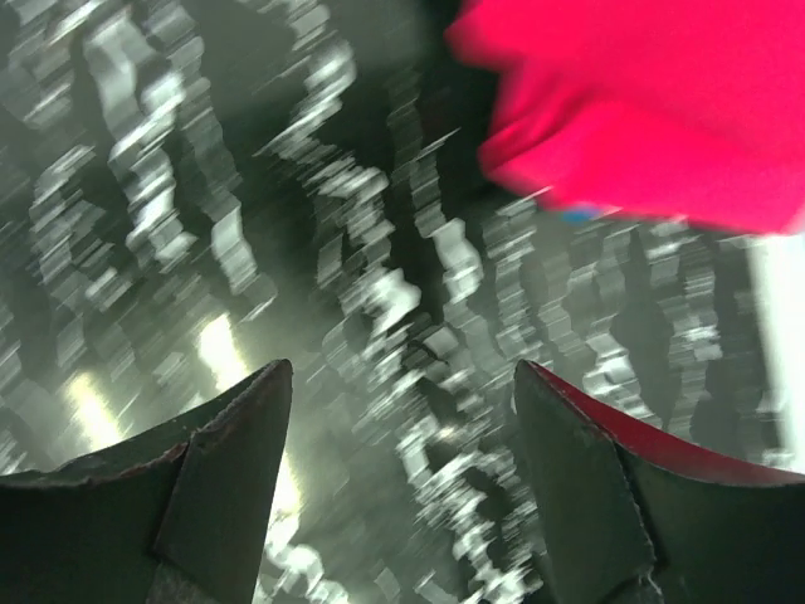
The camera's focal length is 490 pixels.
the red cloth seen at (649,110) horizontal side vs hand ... Right.
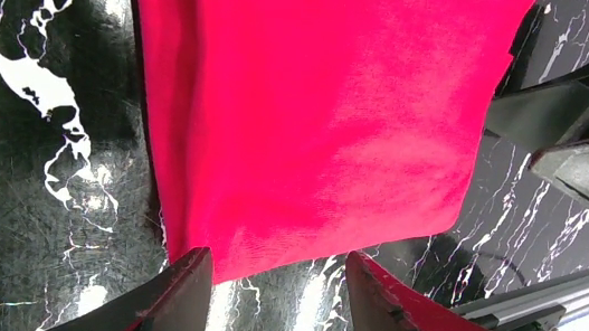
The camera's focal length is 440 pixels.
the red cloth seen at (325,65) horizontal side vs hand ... Right.
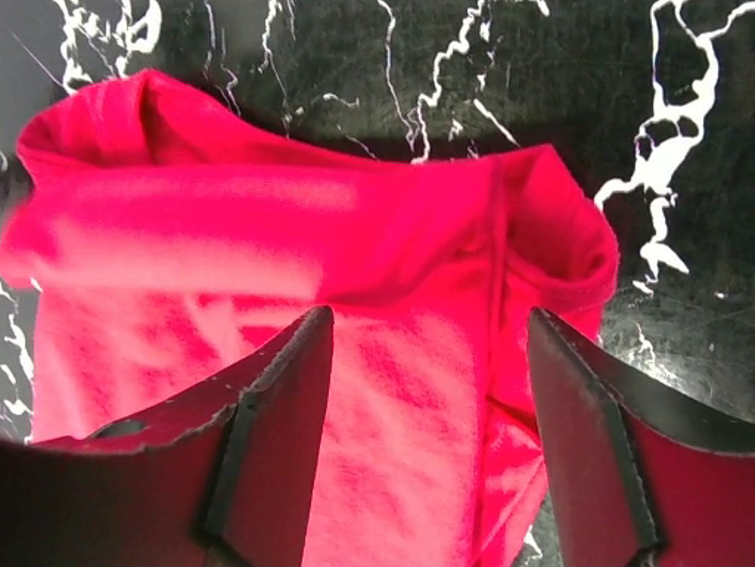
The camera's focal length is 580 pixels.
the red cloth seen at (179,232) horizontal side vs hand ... Left.
